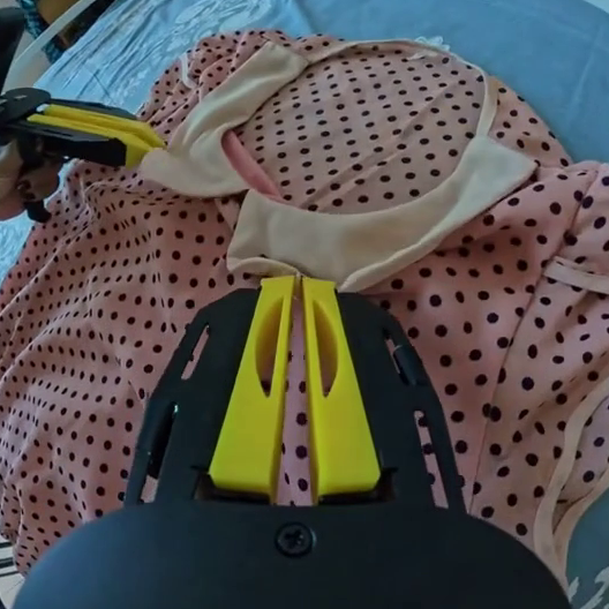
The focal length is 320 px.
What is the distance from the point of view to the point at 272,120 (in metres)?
0.307

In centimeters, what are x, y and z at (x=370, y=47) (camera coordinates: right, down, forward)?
(8.1, -30.4, 30.9)

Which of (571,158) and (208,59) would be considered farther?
(208,59)

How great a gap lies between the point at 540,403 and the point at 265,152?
311 millimetres

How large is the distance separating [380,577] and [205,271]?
0.257m

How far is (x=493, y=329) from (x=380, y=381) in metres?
0.158

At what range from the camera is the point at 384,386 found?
3.14 inches

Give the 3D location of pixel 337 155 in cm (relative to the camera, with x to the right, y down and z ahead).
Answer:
(3.1, -13.6, 27.6)

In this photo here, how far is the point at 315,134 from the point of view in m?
0.290

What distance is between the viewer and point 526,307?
19.0cm

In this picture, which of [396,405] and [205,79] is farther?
[205,79]

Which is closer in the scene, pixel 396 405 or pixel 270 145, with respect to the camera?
pixel 396 405

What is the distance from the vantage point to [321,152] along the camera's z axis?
0.280 meters

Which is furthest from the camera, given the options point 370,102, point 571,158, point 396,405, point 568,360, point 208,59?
point 208,59

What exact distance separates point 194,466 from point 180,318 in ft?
0.707

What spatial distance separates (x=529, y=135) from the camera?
225 millimetres

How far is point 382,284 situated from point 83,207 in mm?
376

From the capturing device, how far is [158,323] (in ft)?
0.880

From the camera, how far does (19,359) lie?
29.8 centimetres

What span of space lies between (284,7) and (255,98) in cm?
26.2

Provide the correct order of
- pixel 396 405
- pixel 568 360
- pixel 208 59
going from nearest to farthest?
1. pixel 396 405
2. pixel 568 360
3. pixel 208 59

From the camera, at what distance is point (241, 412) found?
0.237 ft

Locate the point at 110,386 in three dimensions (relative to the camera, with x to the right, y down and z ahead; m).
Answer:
(-0.178, 0.077, 0.260)
